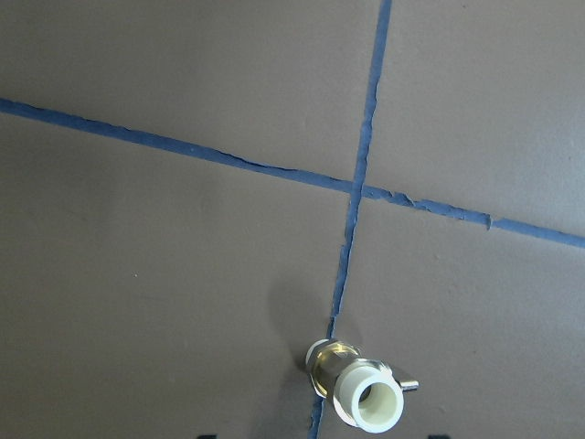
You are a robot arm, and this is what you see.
sensor-to-surface at 423,376 distance: 37.3 cm
the surface at 534,316 depth from viewpoint: 40.3 cm
the surface at 529,142 z distance from camera: 41.6 cm
